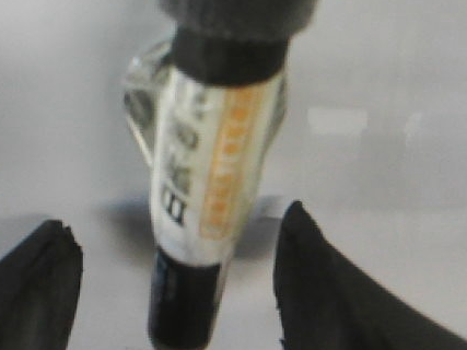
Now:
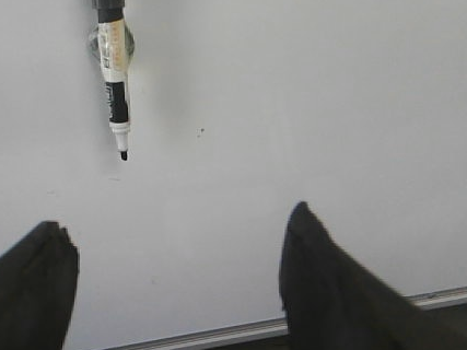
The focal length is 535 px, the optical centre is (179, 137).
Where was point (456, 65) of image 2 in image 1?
out of view
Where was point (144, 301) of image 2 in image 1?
out of view
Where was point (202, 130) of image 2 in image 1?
hidden
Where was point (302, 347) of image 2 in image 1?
on the gripper
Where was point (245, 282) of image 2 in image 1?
out of view
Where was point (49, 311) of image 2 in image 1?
on the gripper
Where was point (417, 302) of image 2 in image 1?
out of view
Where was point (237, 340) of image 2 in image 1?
out of view
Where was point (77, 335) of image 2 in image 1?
out of view
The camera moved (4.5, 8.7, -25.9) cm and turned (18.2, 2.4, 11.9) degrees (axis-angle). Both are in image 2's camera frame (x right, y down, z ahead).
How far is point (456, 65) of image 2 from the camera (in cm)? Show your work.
In image 1: out of view, so can't triangulate
Estimated depth ~ 39.5 cm
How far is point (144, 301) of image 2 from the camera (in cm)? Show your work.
In image 1: out of view, so can't triangulate
Estimated depth ~ 44.2 cm
